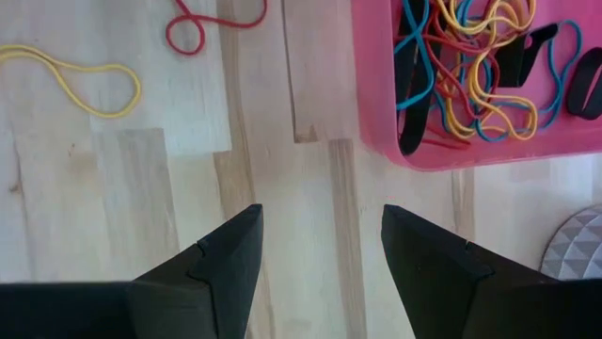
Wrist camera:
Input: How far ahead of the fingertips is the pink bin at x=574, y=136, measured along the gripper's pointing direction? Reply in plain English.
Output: The pink bin at x=574, y=136 lies ahead of the gripper tips, along the gripper axis, by 16.0 centimetres.
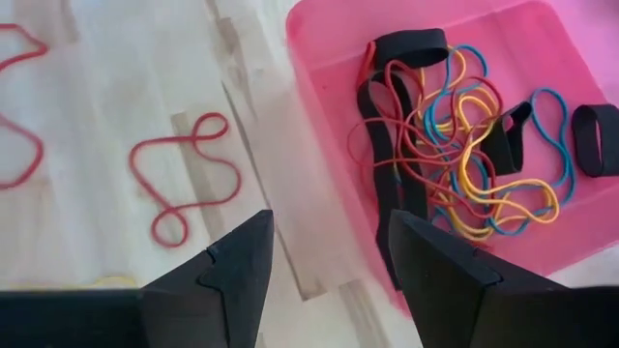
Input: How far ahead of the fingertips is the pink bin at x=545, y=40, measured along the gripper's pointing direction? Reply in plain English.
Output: The pink bin at x=545, y=40 lies ahead of the gripper tips, along the gripper axis, by 19.2 centimetres.
